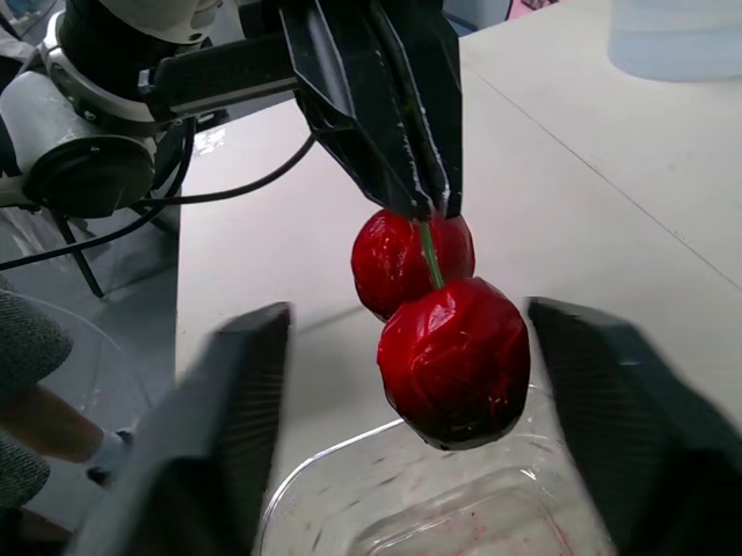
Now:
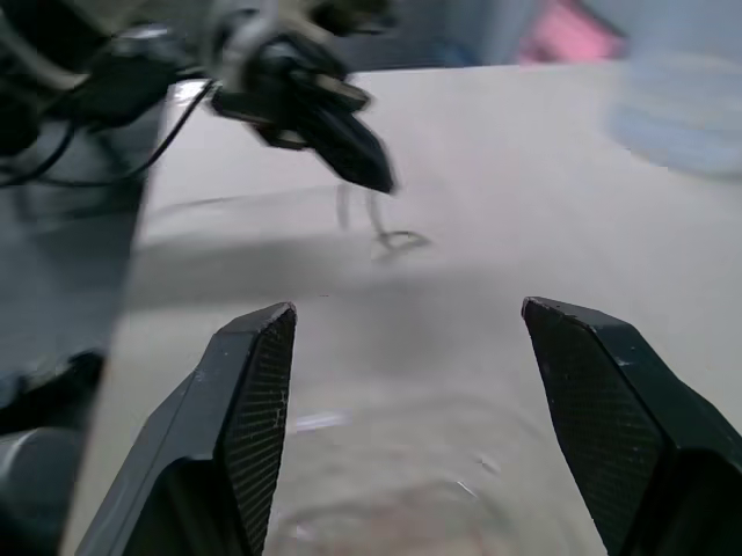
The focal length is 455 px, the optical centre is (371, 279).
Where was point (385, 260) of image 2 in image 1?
hidden
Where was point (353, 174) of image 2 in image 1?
moved
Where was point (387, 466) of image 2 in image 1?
[442, 465]
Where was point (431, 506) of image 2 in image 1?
[493, 497]
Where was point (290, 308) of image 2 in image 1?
on the gripper
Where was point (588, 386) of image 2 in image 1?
on the gripper
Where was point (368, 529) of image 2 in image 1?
[434, 532]
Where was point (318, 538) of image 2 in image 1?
[387, 548]
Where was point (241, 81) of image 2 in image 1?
moved
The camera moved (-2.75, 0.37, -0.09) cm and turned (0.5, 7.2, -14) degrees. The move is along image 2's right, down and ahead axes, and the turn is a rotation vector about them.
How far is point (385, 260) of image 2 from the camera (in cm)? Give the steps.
In image 1: hidden, so can't triangulate
Estimated depth ≈ 36.7 cm
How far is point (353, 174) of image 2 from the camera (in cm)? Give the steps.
In image 1: it moved, so can't triangulate
Estimated depth ≈ 25.5 cm
